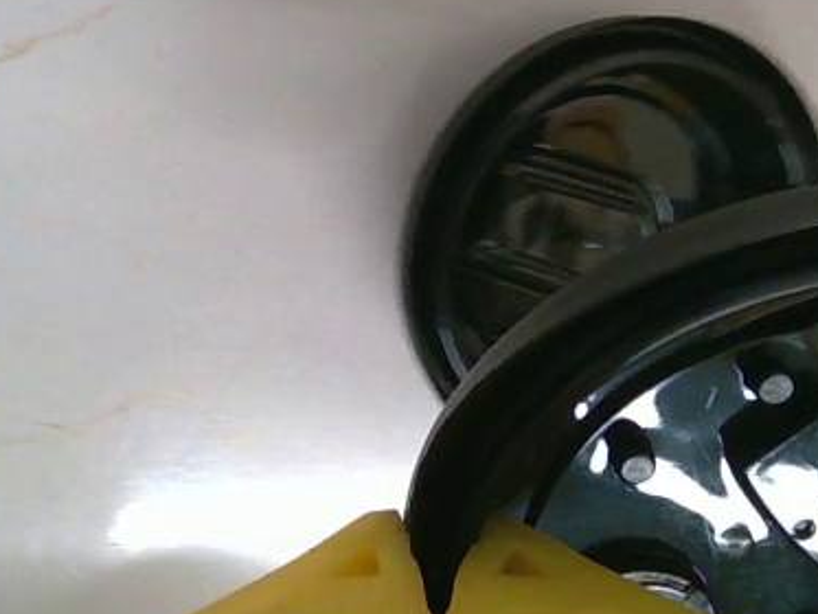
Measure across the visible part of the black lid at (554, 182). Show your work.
Real span ≈ 7.6 cm
Edges: (403, 268), (768, 62)
Span in pixels = √((768 - 403)² + (268 - 62)²) = 419 px
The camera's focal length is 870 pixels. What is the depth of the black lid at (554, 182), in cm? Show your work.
Depth = focal length · real span / span in pixels = 870 · 7.6 / 419 = 15.8 cm
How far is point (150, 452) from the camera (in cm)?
17.8
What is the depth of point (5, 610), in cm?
18.1
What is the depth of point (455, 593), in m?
0.073
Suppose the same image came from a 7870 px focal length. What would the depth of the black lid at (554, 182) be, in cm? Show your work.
Depth = focal length · real span / span in pixels = 7870 · 7.6 / 419 = 142.7 cm
